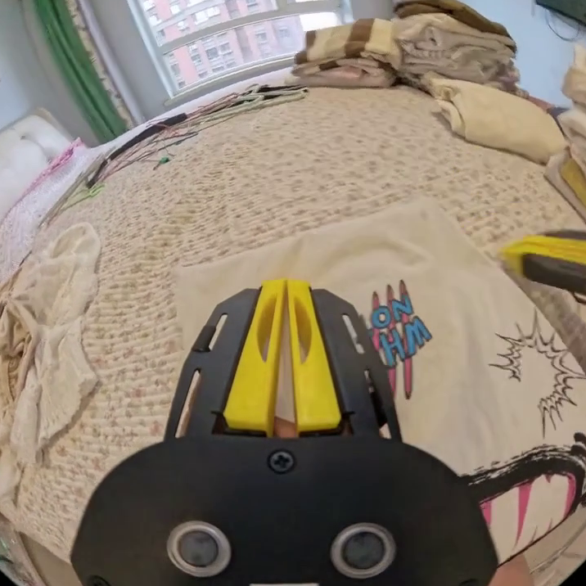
In terms of distance to the camera, which is greater: the spot at pixel <169, 264> or the spot at pixel <227, 116>?
[A] the spot at pixel <169, 264> [B] the spot at pixel <227, 116>
Answer:
[B] the spot at pixel <227, 116>
In terms of distance to the camera, which is greater: the spot at pixel <323, 141> or the spot at pixel <236, 423>?
[A] the spot at pixel <236, 423> [B] the spot at pixel <323, 141>
Answer:
[B] the spot at pixel <323, 141>
In terms of distance to the camera, which is greater: the spot at pixel <191, 96> or the spot at pixel <253, 462>?
[A] the spot at pixel <253, 462> [B] the spot at pixel <191, 96>
Answer:
[B] the spot at pixel <191, 96>
Compute the norm of the vector from the spot at pixel <236, 423> to the spot at pixel <252, 430>. (Unit: meters)
Answer:
0.005 meters.
Depth to the spot at pixel <252, 430>, please.
[A] 0.027 meters [B] 0.062 meters [C] 0.094 meters [D] 0.041 meters
Answer:
[B] 0.062 meters
How far does the spot at pixel <191, 96> sit from the spot at pixel <227, 116>?
[A] 1.532 meters [B] 3.304 meters
Answer:
[A] 1.532 meters
Judging from the image, how far is the spot at pixel <323, 141> from the spot at pixel <253, 462>?
[A] 0.432 meters [B] 0.242 meters
Answer:
[A] 0.432 meters
